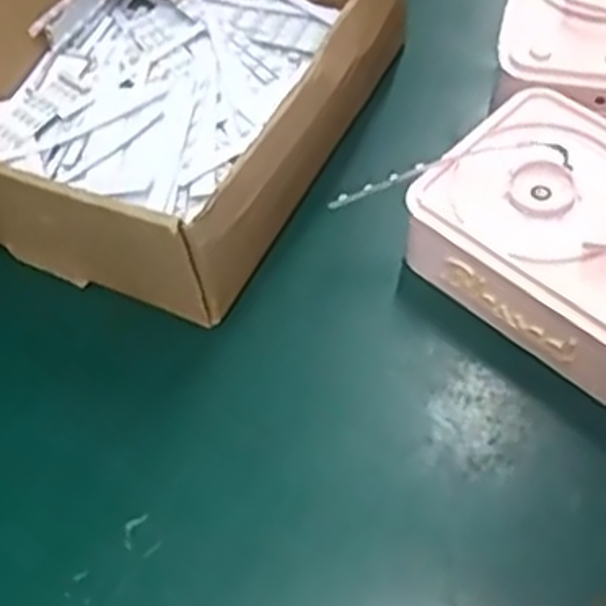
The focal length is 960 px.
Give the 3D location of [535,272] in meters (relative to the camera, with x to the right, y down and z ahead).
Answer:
(0.091, -0.012, 0.372)

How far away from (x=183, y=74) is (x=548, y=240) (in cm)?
20.8

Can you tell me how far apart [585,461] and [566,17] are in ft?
0.696

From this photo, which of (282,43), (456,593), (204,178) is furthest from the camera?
(282,43)

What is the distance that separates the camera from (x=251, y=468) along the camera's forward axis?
38.1 cm

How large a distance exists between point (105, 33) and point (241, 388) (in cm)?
23.6

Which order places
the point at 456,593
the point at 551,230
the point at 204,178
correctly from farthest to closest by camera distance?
the point at 204,178
the point at 551,230
the point at 456,593

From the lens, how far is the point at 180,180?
0.441m

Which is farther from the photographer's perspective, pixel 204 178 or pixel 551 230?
pixel 204 178

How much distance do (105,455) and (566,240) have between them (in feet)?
0.664

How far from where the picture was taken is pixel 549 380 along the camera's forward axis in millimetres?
394

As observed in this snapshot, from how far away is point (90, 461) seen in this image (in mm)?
386

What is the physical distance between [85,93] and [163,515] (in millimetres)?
225

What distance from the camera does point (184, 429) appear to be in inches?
15.33

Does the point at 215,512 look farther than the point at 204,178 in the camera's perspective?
No

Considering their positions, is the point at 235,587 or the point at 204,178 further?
the point at 204,178

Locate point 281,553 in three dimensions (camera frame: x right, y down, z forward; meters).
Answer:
(-0.008, 0.094, 0.364)

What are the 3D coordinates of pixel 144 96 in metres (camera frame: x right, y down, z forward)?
(-0.077, -0.101, 0.472)

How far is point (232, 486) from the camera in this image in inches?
14.86

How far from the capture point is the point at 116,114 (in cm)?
46.9

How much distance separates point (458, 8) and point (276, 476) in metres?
0.273

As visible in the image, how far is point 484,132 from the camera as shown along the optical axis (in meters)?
0.419

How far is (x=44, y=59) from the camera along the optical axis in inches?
19.77
